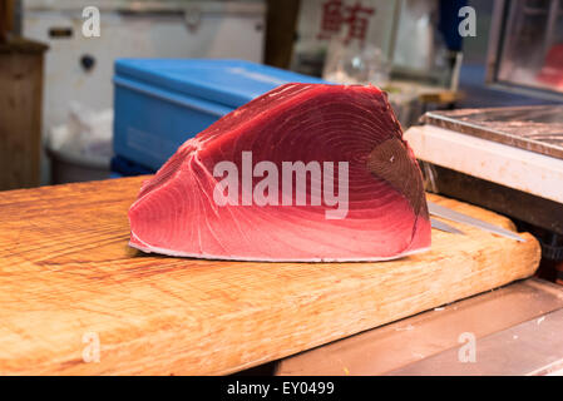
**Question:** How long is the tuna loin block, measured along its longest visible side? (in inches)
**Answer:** 12.2

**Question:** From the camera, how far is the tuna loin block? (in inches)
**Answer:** 45.2

